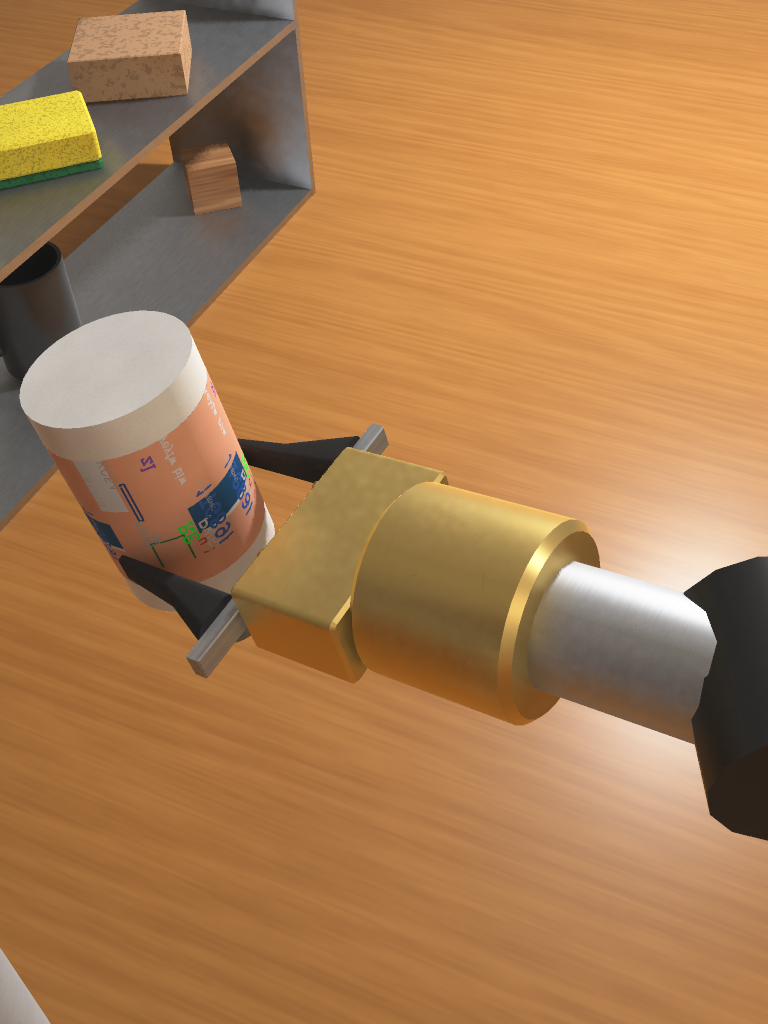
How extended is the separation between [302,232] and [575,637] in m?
0.788

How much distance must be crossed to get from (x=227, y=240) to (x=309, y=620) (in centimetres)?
73.9

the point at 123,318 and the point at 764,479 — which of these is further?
the point at 764,479

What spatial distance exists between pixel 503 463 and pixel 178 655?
0.885 feet

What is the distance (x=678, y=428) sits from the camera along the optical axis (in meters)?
0.844

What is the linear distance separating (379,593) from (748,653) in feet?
0.360

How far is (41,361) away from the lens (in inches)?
15.95

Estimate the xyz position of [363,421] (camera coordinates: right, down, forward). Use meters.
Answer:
(-0.015, -0.068, 0.867)

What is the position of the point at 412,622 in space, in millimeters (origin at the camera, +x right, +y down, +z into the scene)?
(9, 33, 348)

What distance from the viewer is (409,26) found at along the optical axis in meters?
1.355

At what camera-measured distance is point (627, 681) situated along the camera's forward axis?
32.5 cm

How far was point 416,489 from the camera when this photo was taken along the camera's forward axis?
1.216 feet

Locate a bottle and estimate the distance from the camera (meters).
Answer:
(149, 449), 0.383 meters

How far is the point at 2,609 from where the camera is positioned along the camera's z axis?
0.753 m

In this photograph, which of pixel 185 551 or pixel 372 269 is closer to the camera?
pixel 185 551

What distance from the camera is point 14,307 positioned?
0.856 meters

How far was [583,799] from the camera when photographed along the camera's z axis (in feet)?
2.088

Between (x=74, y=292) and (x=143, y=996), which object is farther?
(x=74, y=292)
